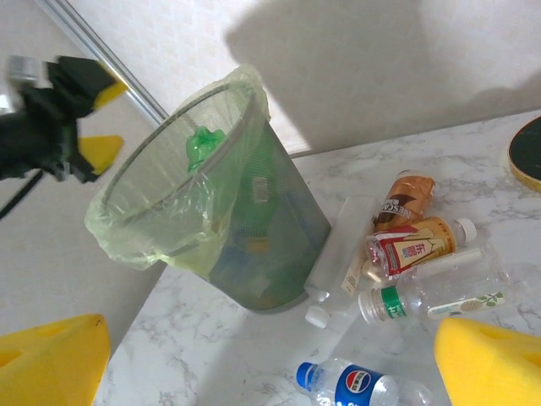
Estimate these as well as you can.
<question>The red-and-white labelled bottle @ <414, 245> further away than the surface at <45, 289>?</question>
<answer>no</answer>
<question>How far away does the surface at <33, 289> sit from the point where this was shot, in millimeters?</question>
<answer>about 652 millimeters</answer>
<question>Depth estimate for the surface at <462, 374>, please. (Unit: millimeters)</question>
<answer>about 82 millimeters</answer>
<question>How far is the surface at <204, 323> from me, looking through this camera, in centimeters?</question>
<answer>about 60.6 centimeters</answer>
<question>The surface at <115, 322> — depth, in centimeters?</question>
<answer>about 77.2 centimeters</answer>
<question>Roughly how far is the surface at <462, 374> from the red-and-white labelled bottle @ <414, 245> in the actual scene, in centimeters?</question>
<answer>about 33.7 centimeters</answer>
